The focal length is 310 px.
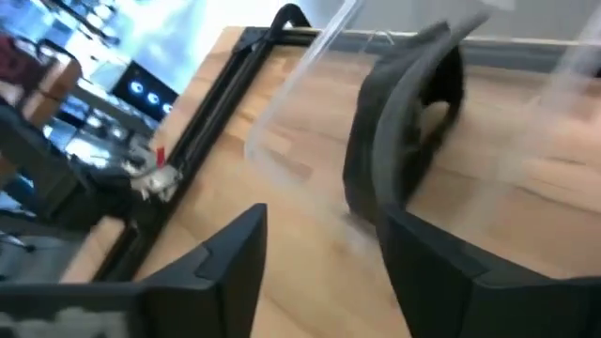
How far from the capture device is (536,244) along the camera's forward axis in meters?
0.261

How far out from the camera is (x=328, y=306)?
32.6 centimetres

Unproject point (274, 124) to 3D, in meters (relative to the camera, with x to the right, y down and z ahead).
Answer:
(-0.039, -0.071, 0.478)

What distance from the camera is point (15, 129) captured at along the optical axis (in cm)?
37.9

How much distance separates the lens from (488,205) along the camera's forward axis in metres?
0.291

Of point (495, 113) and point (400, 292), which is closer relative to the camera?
point (400, 292)

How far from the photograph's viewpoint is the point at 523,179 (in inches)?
11.22

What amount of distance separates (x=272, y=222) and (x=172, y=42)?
300.7cm

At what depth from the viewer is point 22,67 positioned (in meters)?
1.156

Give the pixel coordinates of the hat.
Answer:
(404, 122)

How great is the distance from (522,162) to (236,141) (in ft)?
1.275

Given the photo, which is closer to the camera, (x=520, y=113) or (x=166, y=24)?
(x=520, y=113)

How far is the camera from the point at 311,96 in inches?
18.31

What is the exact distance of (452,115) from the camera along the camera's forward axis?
1.120 ft

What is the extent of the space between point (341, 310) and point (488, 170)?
207 millimetres

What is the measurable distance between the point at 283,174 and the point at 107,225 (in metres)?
0.382

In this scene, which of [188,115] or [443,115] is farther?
[188,115]

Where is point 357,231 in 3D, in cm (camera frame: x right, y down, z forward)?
(6.5, 6.9, 34.4)
